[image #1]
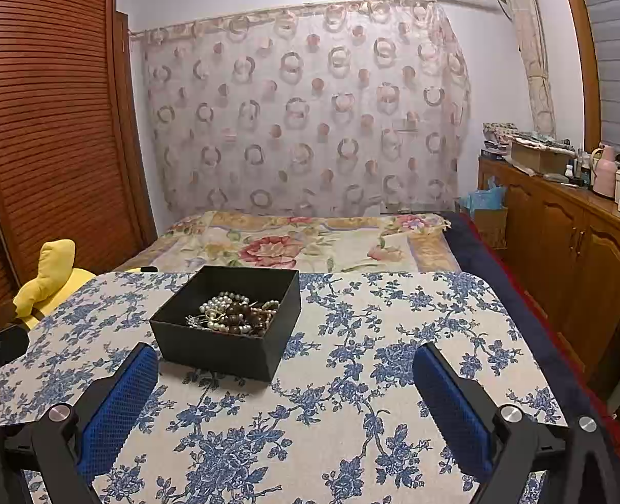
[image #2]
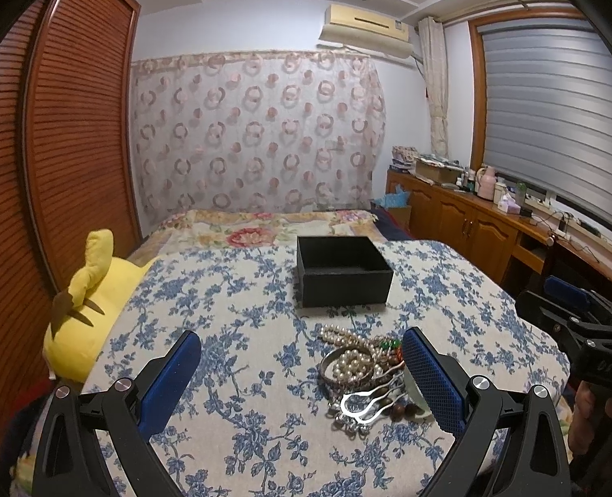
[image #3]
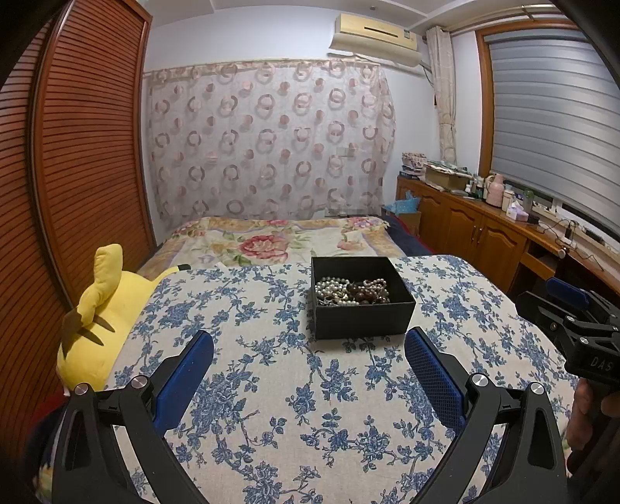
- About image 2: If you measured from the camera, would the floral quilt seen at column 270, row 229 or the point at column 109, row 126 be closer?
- That's the point at column 109, row 126.
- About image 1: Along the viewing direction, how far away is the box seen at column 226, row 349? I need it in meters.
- The camera is 0.27 meters from the box seen at column 226, row 349.
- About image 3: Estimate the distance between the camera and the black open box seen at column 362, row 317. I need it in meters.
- I'd estimate 0.28 meters.
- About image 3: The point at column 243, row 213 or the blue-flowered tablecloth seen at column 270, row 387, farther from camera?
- The point at column 243, row 213 lies farther out.
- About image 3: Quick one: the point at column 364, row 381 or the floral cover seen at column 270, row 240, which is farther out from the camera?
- The floral cover seen at column 270, row 240 is farther.
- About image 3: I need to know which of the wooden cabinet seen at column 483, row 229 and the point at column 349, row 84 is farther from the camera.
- The point at column 349, row 84.
